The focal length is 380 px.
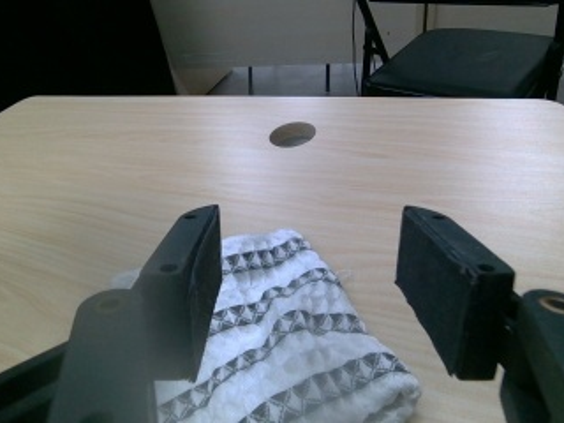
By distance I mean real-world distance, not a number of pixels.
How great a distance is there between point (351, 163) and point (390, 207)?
6.9 centimetres

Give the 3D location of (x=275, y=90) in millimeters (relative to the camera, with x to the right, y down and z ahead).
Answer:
(-32, -628, 1989)

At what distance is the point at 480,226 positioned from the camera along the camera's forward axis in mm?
269

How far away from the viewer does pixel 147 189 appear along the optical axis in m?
0.38

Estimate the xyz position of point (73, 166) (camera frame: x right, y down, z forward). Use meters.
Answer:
(-0.246, -0.053, 0.447)

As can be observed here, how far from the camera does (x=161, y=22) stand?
172.7 cm

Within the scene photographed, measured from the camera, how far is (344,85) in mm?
1835

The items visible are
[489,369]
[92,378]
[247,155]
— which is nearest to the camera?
[92,378]

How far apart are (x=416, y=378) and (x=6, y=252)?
359mm

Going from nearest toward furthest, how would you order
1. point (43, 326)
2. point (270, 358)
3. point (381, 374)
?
point (381, 374), point (270, 358), point (43, 326)

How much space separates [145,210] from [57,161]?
194 millimetres

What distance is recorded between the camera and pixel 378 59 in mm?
1125

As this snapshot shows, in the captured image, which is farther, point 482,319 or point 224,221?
point 224,221

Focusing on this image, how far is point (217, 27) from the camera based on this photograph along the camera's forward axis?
166.3cm

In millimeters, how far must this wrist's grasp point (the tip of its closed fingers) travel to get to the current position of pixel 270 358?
122

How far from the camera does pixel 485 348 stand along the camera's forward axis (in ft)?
0.24

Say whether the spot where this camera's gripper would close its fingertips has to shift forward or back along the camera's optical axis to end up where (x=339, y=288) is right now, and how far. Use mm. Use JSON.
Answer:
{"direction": "forward", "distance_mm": 125}

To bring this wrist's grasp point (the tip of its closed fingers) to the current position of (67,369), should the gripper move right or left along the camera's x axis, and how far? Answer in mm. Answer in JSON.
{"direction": "left", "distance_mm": 37}

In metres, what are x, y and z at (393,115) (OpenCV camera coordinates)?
(0.116, -0.100, 0.399)

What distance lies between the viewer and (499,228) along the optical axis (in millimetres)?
264

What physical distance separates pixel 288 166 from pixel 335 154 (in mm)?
47

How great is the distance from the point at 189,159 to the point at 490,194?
286 millimetres

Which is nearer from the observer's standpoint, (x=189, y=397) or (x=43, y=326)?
(x=189, y=397)

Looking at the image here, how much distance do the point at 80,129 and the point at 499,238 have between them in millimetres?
516

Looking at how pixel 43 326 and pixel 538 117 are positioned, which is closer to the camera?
pixel 43 326

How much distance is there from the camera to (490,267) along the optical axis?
71 mm

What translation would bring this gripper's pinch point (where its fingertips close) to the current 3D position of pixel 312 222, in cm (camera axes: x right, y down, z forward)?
(1.7, 0.3, 19.0)
